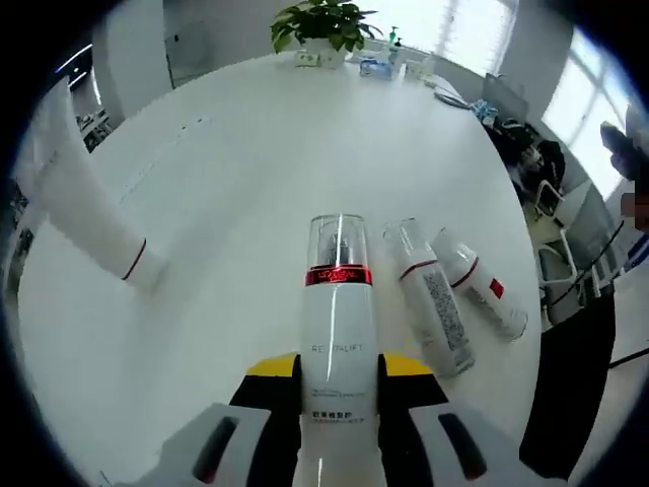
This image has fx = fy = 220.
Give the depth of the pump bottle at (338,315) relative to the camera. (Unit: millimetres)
Approximately 102 mm.
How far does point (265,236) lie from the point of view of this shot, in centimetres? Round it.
That's 17 cm.
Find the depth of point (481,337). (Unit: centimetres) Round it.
Around 14 cm.
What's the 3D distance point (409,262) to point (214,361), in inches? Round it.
Around 6 in.
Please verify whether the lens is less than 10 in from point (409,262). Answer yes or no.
yes
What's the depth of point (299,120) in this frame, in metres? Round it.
About 0.28 m from the camera.
